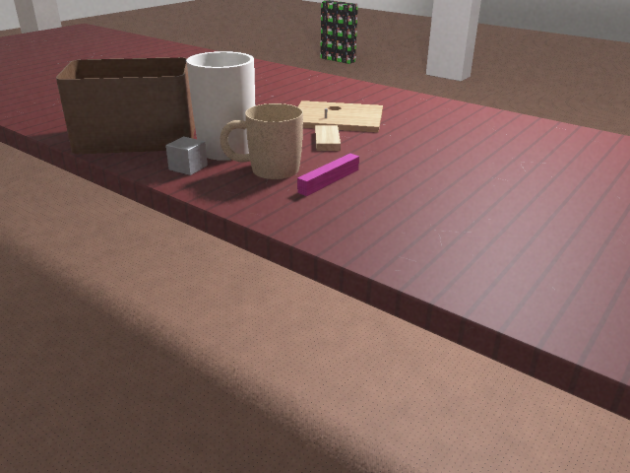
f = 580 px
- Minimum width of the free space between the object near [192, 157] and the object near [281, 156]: 2.9 cm
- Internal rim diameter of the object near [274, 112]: 6.8 cm
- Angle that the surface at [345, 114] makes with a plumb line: 89 deg
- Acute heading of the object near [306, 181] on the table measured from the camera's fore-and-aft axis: 40 deg
